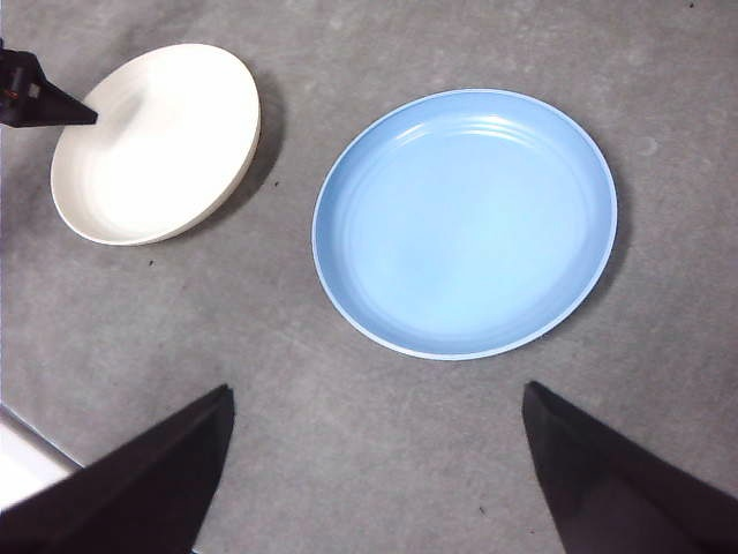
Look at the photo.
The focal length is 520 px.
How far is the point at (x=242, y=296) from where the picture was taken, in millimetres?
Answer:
~394 mm.
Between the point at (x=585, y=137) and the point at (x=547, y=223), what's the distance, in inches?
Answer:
~2 in.
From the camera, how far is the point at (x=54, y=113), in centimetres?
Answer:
~43 cm.
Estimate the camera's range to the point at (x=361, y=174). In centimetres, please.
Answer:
~39 cm.
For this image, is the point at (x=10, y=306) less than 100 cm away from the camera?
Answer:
Yes.
